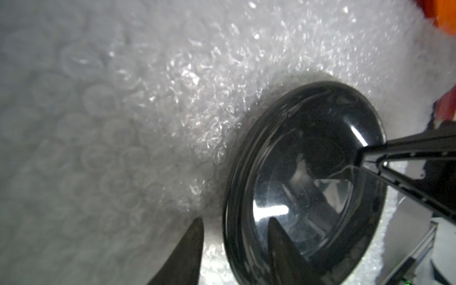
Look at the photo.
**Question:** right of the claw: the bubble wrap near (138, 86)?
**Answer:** no

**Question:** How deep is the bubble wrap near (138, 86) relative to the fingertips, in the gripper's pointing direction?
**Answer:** 13 mm

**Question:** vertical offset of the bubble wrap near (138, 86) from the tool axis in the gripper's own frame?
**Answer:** up by 75 mm

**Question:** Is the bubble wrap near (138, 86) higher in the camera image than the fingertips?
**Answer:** yes

